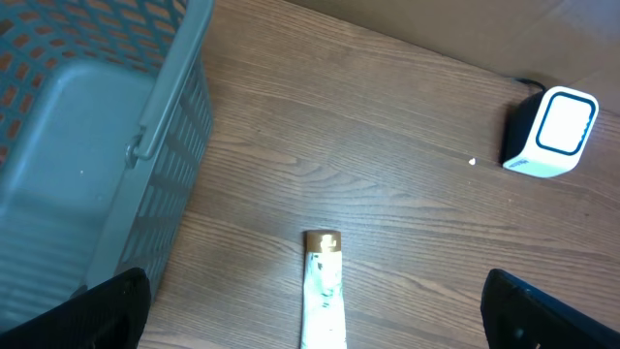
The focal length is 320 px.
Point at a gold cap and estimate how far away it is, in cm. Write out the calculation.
Pixel: (322, 240)
Endpoints: (306, 241), (340, 241)
Apparent span = 340 - 306 = 34 px
Real span ≈ 4.7 cm
Depth = focal length × real span / apparent span = 320 × 4.7 / 34 = 44.2 cm
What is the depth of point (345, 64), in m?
0.517
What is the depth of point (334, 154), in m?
0.491
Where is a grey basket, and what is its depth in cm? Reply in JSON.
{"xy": [107, 107], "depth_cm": 45.8}
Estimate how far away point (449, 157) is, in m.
0.515
